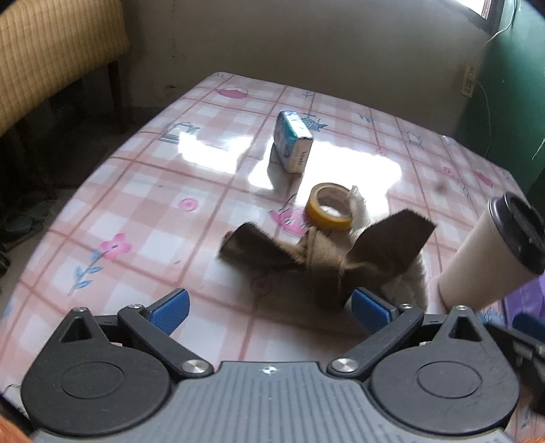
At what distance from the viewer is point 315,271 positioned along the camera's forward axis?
0.191 meters

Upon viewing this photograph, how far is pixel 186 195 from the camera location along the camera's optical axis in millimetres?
263

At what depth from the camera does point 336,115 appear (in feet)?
1.475

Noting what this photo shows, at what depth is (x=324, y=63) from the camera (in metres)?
0.901

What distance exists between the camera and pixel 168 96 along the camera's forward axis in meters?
1.062

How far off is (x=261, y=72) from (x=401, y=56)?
0.639 meters

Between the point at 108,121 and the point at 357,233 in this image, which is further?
the point at 108,121

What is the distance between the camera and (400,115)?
1.028 meters

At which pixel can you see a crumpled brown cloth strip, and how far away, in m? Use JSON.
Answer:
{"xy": [307, 262], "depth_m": 0.197}

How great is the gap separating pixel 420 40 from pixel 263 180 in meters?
1.096

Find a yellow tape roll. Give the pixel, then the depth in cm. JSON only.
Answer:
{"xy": [329, 206], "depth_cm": 28.6}

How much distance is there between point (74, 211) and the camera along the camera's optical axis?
0.726 feet

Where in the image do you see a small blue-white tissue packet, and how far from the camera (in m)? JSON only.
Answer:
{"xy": [293, 141], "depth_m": 0.281}

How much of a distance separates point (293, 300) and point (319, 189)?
0.438 ft

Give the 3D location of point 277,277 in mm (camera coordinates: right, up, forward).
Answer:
(5, -40, 221)

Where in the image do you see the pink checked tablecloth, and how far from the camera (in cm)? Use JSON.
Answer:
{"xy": [143, 211], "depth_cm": 24.0}

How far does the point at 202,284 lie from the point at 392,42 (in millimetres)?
1169

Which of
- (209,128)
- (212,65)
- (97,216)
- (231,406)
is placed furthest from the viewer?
(212,65)

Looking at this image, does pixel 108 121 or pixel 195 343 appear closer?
pixel 195 343

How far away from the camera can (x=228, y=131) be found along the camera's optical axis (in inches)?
14.02

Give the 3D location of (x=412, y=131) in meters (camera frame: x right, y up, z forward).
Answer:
(0.322, 0.230, 0.482)
